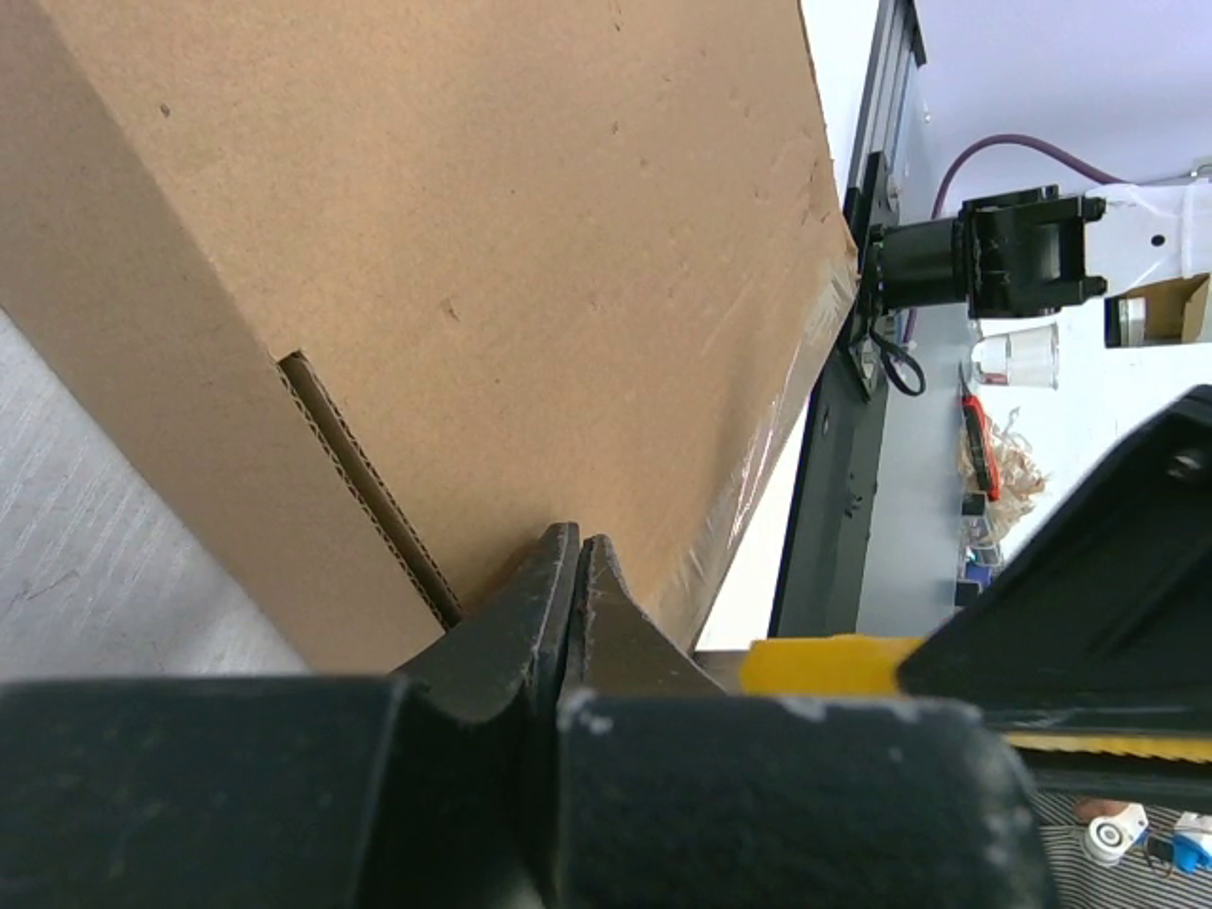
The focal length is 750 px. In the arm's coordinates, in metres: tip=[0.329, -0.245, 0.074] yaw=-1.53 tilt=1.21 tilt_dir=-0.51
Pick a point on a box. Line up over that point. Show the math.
Box: pixel (409, 283)
Spot straight below the gripper: (539, 546)
Gap right in the picture ≈ -0.036 m
Gap up in the picture ≈ 0.047 m
Picture right, in the arm's axes = (cos(yaw), sin(yaw)) = (cos(-1.53), sin(-1.53)) = (0.041, -0.999)
Picture up, in the arm's axes = (-sin(yaw), cos(yaw)) = (0.999, 0.041)
Move = gap right * picture right + gap up * picture up = -0.036 * (0.041, -0.999) + 0.047 * (0.999, 0.041) = (0.045, 0.038) m
New position = tip + move = (0.329, -0.245) + (0.045, 0.038) = (0.374, -0.207) m
Length of the move = sqrt(0.045^2 + 0.038^2) = 0.059 m
Lined up already (within 0.02 m)? 0.059 >= 0.02, so no
